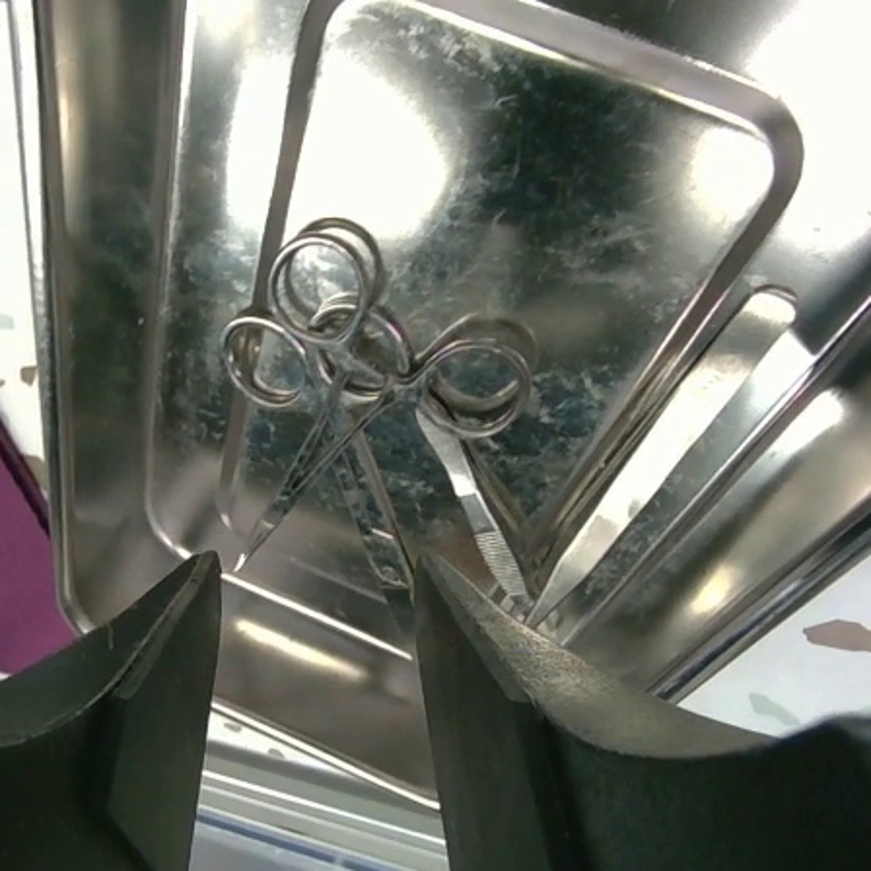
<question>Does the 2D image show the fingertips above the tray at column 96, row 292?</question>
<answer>no</answer>
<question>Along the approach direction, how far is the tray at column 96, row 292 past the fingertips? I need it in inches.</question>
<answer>2.5</answer>
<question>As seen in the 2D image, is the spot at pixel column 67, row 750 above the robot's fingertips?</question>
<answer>no</answer>
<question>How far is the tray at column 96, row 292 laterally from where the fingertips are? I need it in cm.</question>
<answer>5.1 to the left</answer>
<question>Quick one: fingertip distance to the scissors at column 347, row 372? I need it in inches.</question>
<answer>2.4</answer>
